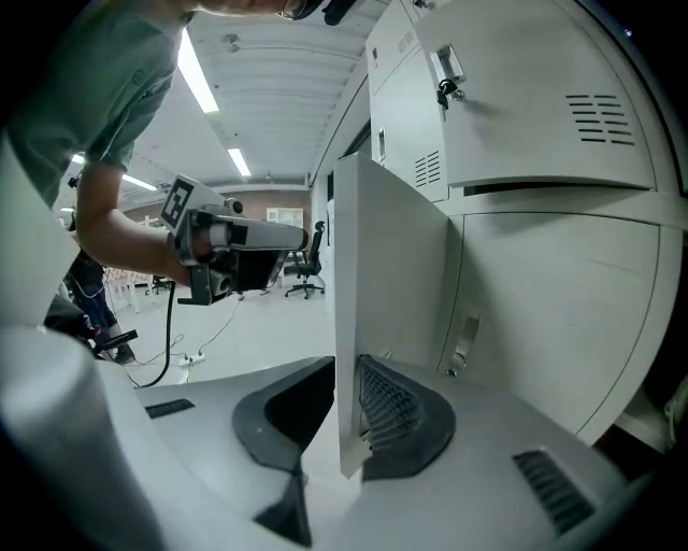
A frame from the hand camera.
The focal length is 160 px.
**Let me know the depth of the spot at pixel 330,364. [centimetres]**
roughly 9.6cm

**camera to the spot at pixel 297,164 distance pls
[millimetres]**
roughly 3400mm

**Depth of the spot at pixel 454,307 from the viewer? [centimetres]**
roughly 25.5cm

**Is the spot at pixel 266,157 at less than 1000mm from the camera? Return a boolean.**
false

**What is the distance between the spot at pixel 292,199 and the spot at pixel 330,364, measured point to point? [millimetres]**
roughly 4925mm

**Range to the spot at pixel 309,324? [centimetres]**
roughly 182.2cm

